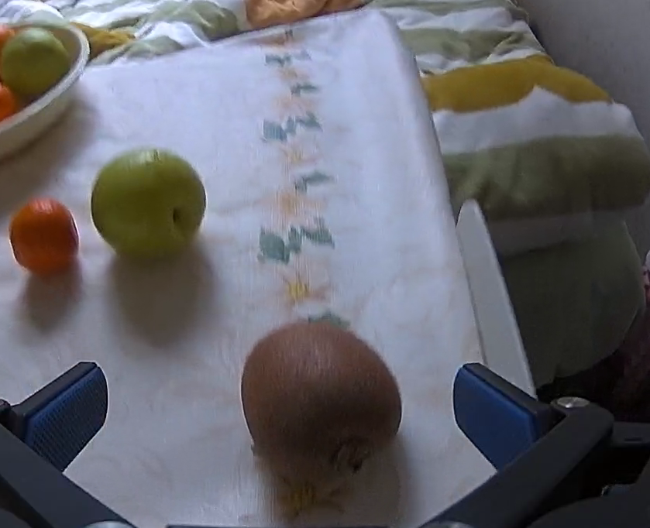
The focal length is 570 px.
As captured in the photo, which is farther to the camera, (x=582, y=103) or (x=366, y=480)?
(x=582, y=103)

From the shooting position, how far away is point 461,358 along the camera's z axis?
0.22m

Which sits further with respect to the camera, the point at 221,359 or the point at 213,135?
the point at 213,135

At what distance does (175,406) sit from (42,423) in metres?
0.13

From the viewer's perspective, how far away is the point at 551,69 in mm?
563

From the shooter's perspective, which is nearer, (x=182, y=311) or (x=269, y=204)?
(x=182, y=311)

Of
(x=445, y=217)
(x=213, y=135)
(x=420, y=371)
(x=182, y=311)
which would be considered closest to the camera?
(x=420, y=371)

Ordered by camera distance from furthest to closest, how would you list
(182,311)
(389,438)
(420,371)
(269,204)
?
(269,204) → (182,311) → (420,371) → (389,438)

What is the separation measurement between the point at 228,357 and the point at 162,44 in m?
0.56

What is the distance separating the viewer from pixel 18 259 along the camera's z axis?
0.806ft

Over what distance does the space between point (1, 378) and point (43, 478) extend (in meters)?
0.18

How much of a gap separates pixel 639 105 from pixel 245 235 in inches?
30.55

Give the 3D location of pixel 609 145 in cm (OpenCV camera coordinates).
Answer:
(27.5, -10.9, 50.0)

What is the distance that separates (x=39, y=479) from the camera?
6.6cm

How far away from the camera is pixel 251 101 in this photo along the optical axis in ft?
1.19

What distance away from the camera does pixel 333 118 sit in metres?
0.35

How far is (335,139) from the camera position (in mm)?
332

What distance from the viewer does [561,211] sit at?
512 millimetres

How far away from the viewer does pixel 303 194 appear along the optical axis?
11.77 inches

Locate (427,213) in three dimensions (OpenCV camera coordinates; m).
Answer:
(0.049, -0.024, 0.275)

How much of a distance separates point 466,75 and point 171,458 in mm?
516

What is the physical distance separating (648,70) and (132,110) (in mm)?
760

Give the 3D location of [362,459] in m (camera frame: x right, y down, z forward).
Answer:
(0.013, 0.063, 0.180)
